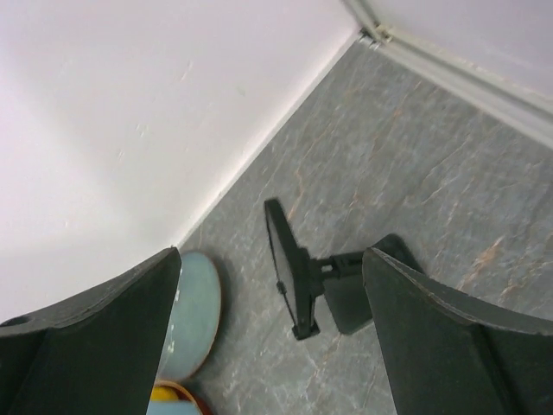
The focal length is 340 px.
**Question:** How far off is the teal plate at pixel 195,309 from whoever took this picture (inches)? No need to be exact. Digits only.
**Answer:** 22

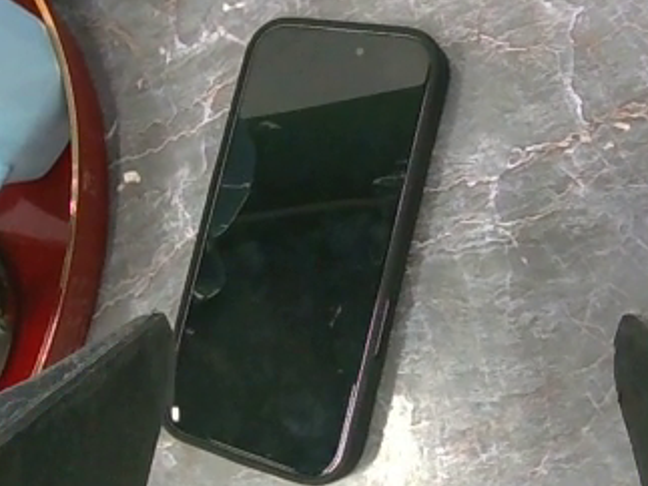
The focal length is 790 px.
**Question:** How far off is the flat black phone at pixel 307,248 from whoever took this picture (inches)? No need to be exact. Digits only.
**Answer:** 10

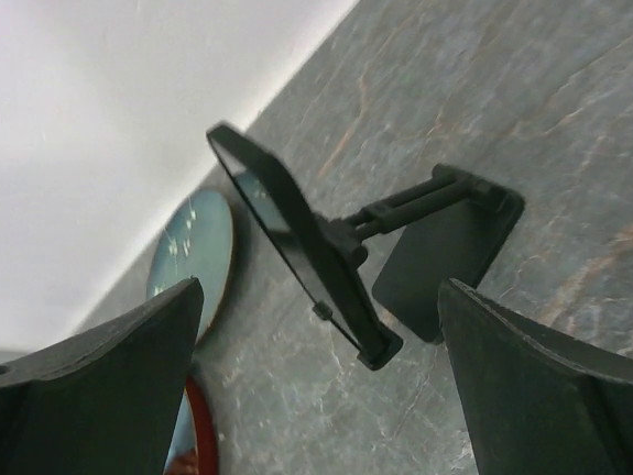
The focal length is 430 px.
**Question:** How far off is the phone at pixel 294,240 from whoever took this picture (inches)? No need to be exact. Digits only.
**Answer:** 8

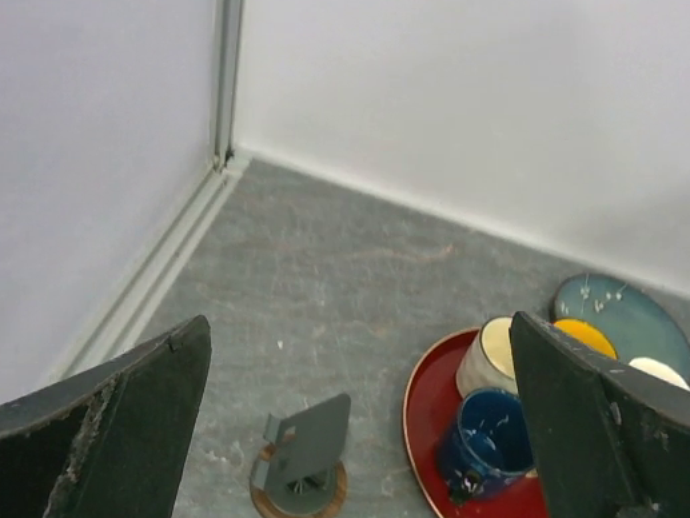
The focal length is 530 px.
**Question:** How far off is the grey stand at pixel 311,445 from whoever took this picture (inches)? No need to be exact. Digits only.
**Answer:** 17

